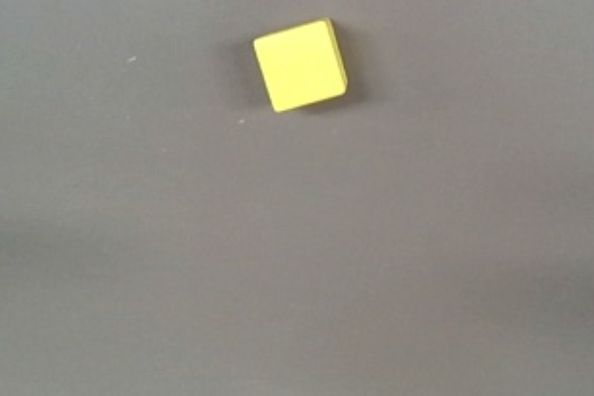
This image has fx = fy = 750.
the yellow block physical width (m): 0.052
